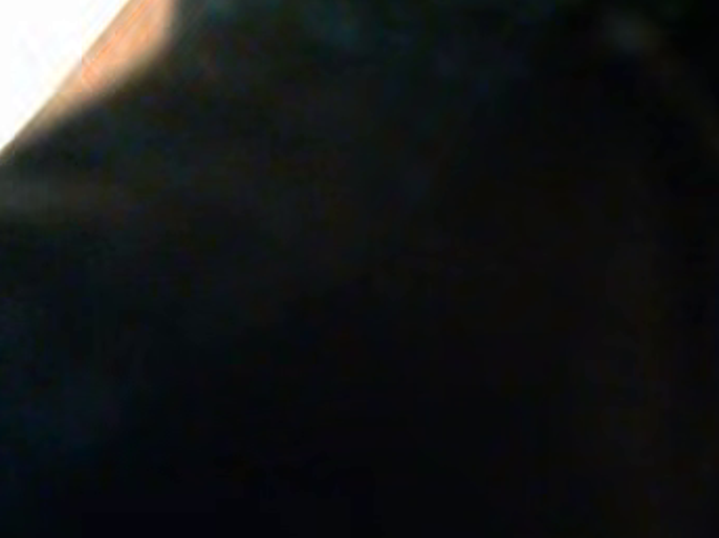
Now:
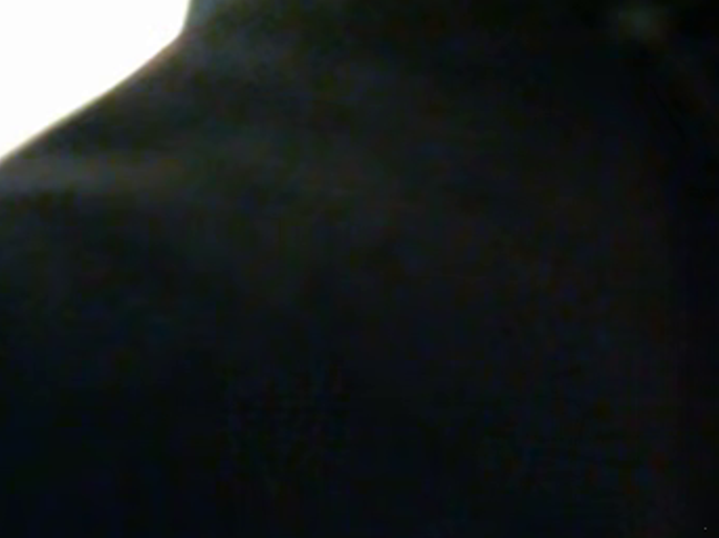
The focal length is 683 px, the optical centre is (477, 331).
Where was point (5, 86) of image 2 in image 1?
out of view
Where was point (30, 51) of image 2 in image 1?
out of view
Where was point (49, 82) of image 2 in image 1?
out of view
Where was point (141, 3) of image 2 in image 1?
out of view
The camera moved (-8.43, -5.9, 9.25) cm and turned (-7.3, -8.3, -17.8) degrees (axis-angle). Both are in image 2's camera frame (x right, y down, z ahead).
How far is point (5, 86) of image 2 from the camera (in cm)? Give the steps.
Match in image 1: out of view, so can't triangulate
Depth by eye ≈ 36.1 cm
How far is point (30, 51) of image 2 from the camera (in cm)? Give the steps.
Match in image 1: out of view, so can't triangulate
Depth by eye ≈ 34.9 cm
